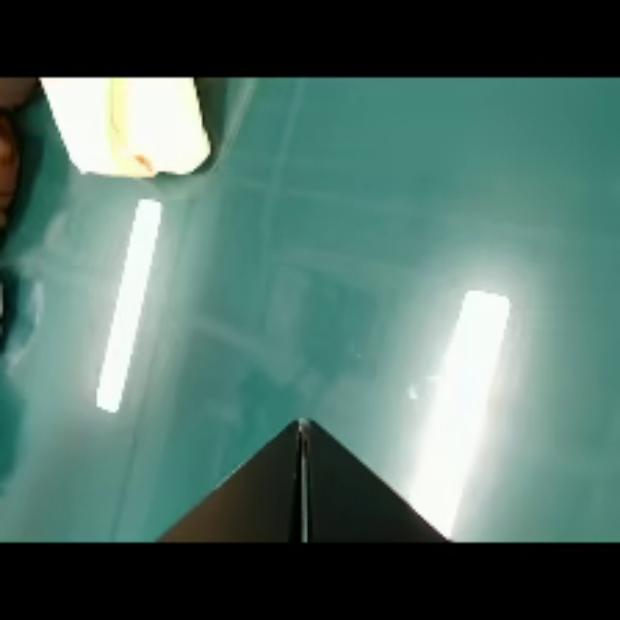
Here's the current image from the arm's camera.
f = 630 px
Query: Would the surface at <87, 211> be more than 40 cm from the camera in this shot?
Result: yes
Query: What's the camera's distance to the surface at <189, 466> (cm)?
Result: 54.3 cm
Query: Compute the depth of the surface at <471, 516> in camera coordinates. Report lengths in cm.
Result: 39.8 cm
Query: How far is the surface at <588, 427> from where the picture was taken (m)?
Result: 0.361 m
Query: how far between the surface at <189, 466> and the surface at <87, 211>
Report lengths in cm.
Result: 28.8 cm
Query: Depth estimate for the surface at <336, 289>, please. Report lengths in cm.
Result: 46.6 cm
